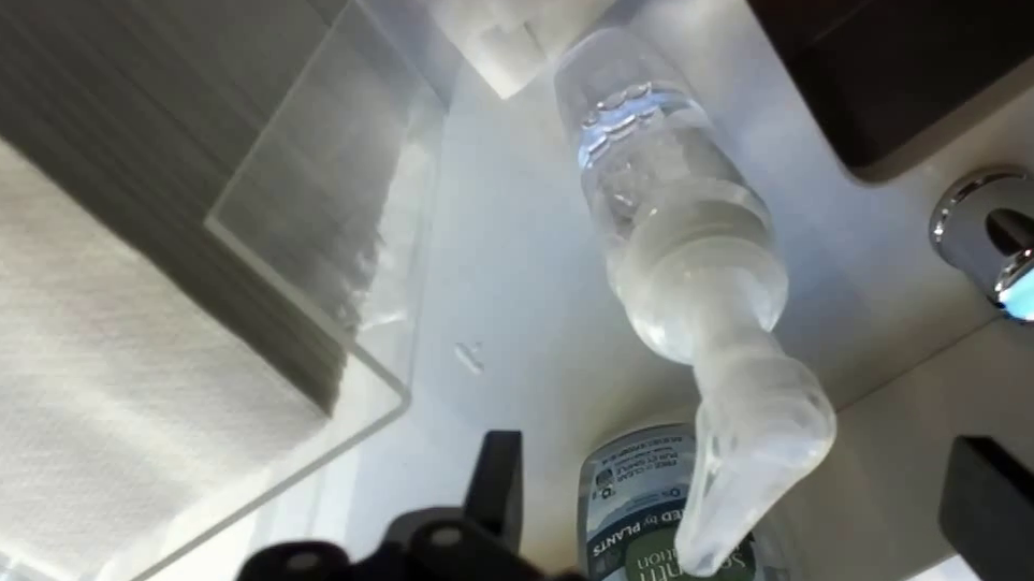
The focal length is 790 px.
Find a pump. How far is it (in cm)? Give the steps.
Position in the image: (708, 275)
Opposite edges: (624, 309), (785, 266)
Span in the image = √((785 - 624)² + (309 - 266)²) = 167 px
Actual span ≈ 4.1 cm
Distance = focal length · actual span / span in the image = 790 · 4.1 / 167 = 19.4 cm
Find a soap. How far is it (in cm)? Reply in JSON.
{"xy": [631, 538], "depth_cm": 33.4}
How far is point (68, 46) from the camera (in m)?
0.13
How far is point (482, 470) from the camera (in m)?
0.14
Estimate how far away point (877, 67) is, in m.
0.41
